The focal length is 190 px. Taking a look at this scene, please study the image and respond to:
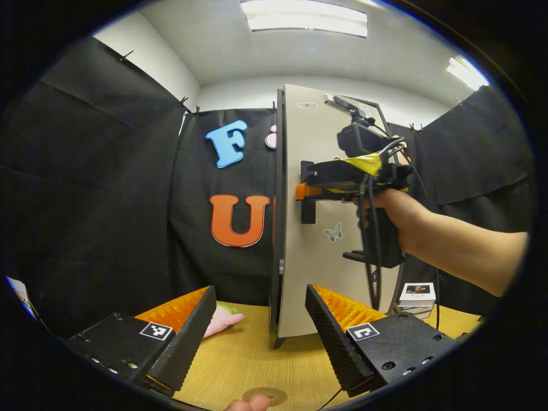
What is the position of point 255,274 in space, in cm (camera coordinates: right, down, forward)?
(-8.6, 37.6, 81.1)

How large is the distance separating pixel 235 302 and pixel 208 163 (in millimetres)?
859

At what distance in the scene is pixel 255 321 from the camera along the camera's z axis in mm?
583

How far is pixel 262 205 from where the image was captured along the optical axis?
2.834ft

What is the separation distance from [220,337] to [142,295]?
479 mm

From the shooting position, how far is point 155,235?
749 millimetres

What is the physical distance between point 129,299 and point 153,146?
2.828ft

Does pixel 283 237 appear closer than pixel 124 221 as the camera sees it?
Yes

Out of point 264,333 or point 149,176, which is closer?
point 264,333

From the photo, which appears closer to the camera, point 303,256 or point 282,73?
point 303,256

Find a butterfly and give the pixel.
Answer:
[332,234]

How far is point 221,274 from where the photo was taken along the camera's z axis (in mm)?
824

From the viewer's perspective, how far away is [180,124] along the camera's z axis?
35.40 inches

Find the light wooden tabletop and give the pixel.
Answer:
[245, 360]

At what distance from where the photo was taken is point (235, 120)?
0.997 meters

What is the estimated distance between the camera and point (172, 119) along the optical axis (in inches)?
32.46

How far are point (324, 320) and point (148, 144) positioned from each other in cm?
98.5

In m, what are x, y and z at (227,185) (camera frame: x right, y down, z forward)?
(-0.236, -0.114, 0.903)

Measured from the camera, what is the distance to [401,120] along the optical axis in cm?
123.0
